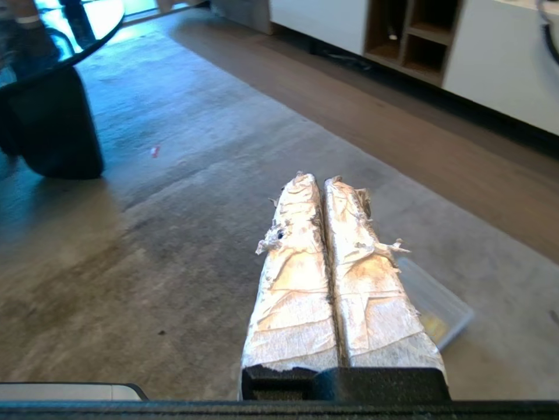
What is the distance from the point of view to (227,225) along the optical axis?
101.1 cm

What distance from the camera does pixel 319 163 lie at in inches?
46.21

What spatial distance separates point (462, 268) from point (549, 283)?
187mm

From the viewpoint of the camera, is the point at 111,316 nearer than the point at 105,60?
Yes

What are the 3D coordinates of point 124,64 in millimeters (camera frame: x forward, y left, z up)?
(1744, 713, 670)

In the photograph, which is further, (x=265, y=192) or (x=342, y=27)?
(x=342, y=27)

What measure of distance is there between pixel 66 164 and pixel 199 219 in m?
0.459

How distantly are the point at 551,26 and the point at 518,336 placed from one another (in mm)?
865

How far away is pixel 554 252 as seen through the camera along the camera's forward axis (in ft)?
2.910

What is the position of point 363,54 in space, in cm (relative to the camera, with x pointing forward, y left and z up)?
(148.4, -33.5, 61.6)

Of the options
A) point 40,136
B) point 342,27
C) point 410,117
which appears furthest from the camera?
point 342,27

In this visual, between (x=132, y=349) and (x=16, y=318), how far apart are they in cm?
28.2

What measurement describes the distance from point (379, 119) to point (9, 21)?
43.81 inches

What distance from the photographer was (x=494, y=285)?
83.3cm

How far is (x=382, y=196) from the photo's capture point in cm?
105.2

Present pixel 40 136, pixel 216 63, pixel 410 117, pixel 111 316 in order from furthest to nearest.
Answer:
pixel 216 63
pixel 410 117
pixel 40 136
pixel 111 316

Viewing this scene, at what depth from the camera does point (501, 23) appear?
3.588 feet

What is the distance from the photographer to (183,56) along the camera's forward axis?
176.8 cm

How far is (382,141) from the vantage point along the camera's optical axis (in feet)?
4.068

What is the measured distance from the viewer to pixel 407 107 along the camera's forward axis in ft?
4.531

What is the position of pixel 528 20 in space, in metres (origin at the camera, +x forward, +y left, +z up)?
(1.048, -0.711, 0.541)

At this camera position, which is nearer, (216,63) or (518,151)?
(518,151)

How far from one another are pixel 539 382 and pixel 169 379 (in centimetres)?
70.6
